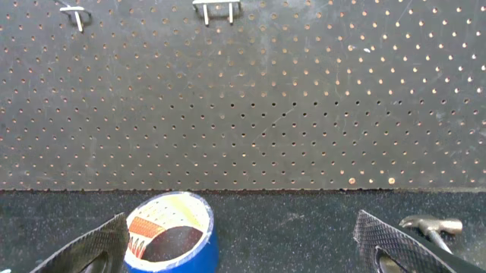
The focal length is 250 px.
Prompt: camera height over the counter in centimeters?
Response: 23.5

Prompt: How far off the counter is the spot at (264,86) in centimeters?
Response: 13.5

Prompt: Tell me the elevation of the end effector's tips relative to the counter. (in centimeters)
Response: 15.8

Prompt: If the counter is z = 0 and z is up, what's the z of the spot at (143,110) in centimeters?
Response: 10.9

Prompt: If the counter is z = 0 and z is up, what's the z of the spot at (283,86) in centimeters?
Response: 13.5

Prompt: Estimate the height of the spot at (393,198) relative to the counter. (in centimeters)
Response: 0.0

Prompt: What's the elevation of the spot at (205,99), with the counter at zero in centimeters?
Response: 12.1

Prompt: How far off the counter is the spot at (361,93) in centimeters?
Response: 12.5

